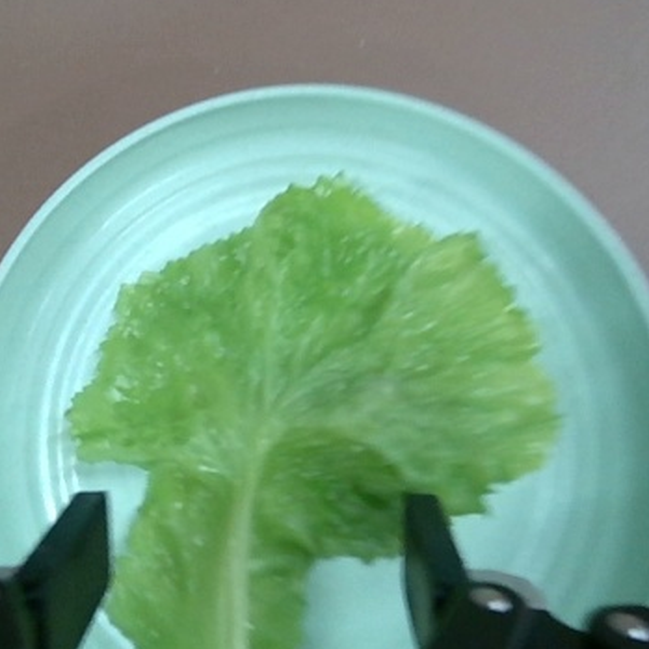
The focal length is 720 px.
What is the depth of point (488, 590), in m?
0.11
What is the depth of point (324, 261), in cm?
20.9
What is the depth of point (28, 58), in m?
0.25
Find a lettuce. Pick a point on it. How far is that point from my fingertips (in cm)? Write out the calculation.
Where the fingertips would meet: pixel (254, 552), depth ≈ 16.4 cm
Lettuce: pixel (328, 363), depth ≈ 19.6 cm
Ahead = object depth - fingertip depth = 19.6 - 16.4 = 3.2 cm
Right of the fingertips ≈ 1.8 cm
Down from the fingertips ≈ -3.9 cm
Total distance = √(ahead² + right² + down²) = √(3.2² + 1.8² + (-3.9)²) = 5.4 cm
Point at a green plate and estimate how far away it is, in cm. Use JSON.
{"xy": [594, 527], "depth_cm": 19.8}
